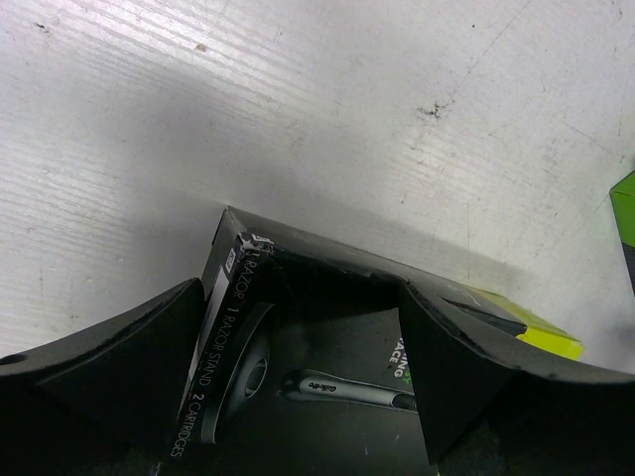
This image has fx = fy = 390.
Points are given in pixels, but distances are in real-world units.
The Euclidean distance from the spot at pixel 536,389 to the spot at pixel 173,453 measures 13 cm.
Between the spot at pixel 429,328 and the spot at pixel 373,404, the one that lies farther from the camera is the spot at pixel 373,404.
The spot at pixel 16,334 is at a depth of 16 cm.
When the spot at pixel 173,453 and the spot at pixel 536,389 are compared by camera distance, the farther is the spot at pixel 173,453.
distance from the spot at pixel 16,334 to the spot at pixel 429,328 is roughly 17 cm
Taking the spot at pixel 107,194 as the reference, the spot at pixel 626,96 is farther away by 6 cm.
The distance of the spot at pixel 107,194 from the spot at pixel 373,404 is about 14 cm.
